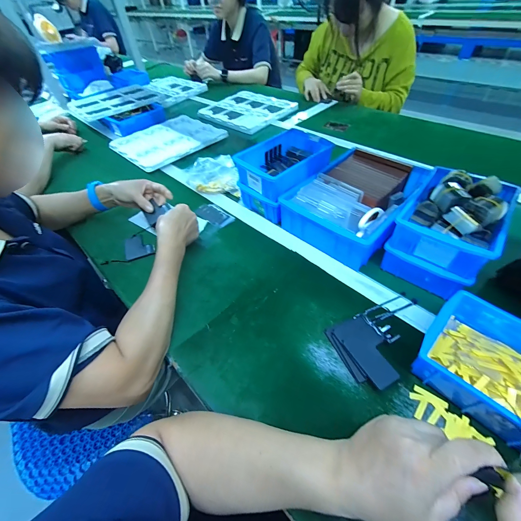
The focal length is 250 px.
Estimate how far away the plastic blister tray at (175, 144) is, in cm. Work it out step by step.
Edge pixels: (109, 147), (228, 134)
Actual span ≈ 42.1 cm
Apparent span = √((228 - 109)² + (147 - 134)²) = 120 px
Depth = focal length × actual span / apparent span = 250 × 42.1 / 120 = 87.7 cm
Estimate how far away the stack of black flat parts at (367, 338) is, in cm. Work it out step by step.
Edge pixels: (330, 343), (416, 302)
Actual span ≈ 14.1 cm
Apparent span = √((416 - 330)² + (343 - 302)²) = 95 px
Depth = focal length × actual span / apparent span = 250 × 14.1 / 95 = 37.1 cm
